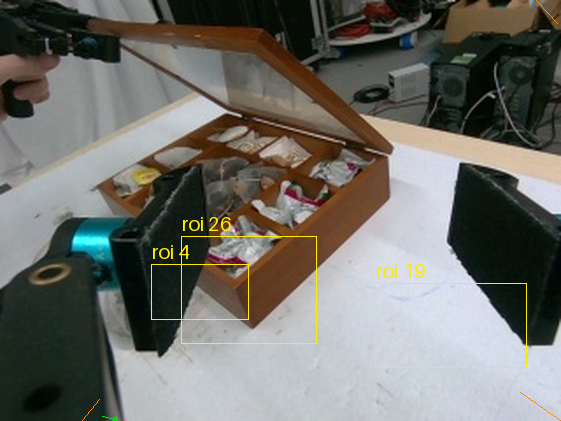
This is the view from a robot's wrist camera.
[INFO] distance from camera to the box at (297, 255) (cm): 31.0
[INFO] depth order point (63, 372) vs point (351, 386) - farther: point (351, 386)
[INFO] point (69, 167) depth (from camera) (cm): 62.5
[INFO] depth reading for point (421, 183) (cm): 39.9
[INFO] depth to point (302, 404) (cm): 24.8
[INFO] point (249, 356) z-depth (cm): 28.5
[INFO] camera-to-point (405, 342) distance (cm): 26.4
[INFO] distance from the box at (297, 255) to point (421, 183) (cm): 17.6
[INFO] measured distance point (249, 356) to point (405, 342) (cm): 11.4
